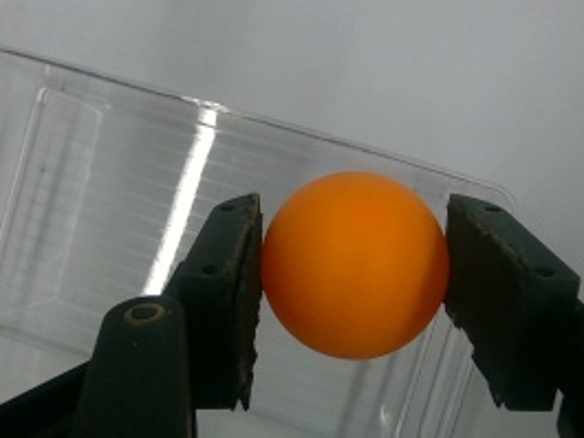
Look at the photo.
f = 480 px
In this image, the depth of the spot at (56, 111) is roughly 28.6cm.
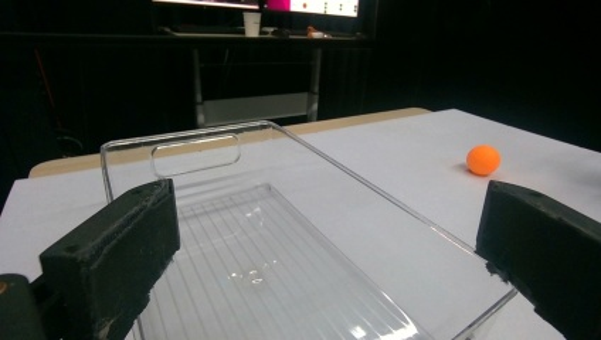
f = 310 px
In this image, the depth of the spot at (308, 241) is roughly 27.9cm.
